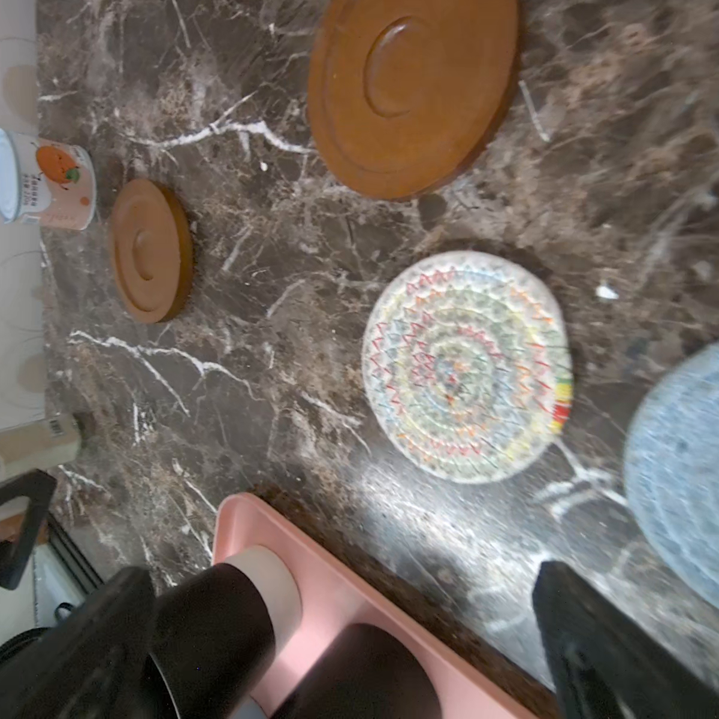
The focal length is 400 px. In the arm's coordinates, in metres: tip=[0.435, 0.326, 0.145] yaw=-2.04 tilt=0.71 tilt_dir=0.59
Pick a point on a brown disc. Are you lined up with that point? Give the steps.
Brown disc: pixel (411, 63)
Going straight down, the gripper lands at: (494, 438)
Error right in the picture ≈ -0.045 m
Error up in the picture ≈ 0.166 m
Picture right, in the arm's axes = (cos(yaw), sin(yaw)) = (cos(-2.04), sin(-2.04)) = (-0.452, -0.892)
Picture up, in the arm's axes = (-sin(yaw), cos(yaw)) = (0.892, -0.452)
Move = error right × picture right + error up × picture up = -0.045 × (-0.452, -0.892) + 0.166 × (0.892, -0.452) = (0.168, -0.035) m
New position = tip + move = (0.435, 0.326) + (0.168, -0.035) = (0.603, 0.291) m
Distance to move = √(0.168² + (-0.035)²) = 0.172 m
Lined up (within 0.02 m)? 0.172 ≥ 0.02, so no
